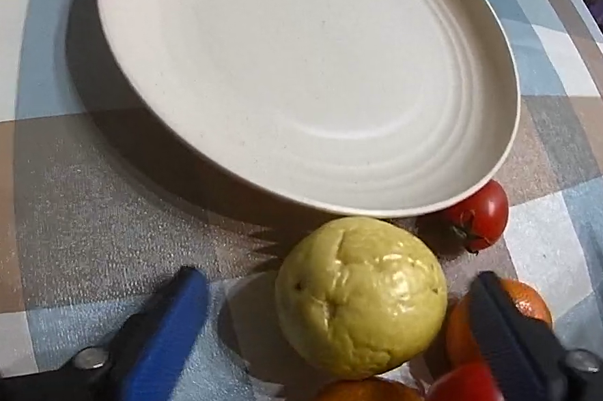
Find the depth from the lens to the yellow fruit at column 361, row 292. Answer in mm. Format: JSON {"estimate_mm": 105}
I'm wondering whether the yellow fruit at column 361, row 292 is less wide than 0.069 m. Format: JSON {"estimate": true}
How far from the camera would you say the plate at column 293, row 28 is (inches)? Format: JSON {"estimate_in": 7.5}
